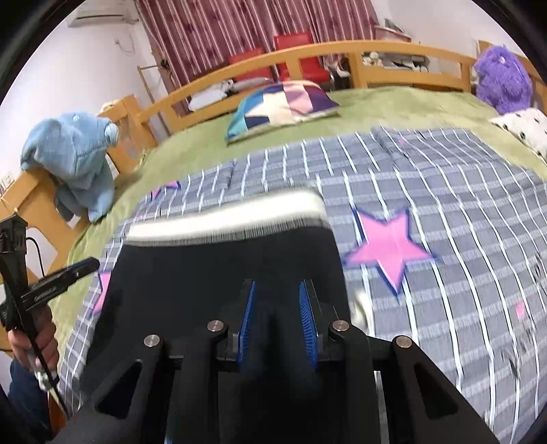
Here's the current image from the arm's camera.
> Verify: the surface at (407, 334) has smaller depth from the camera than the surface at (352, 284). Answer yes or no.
Yes.
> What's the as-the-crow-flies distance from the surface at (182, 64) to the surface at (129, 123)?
1445 mm.
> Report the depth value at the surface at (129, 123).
831 mm.
